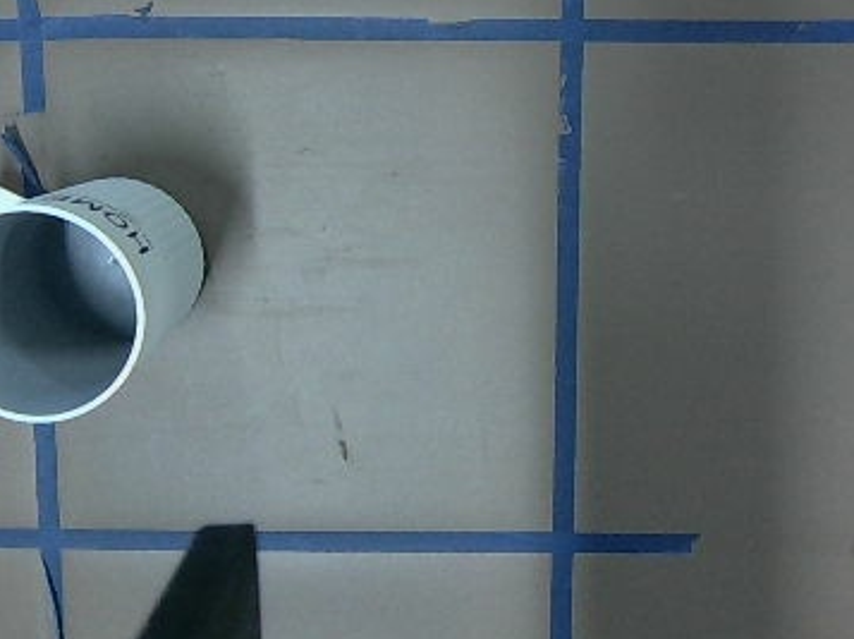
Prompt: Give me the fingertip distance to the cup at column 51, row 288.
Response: 15.8 in

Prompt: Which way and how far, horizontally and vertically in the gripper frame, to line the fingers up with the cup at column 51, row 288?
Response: left: 8.6 in and down: 1.6 in

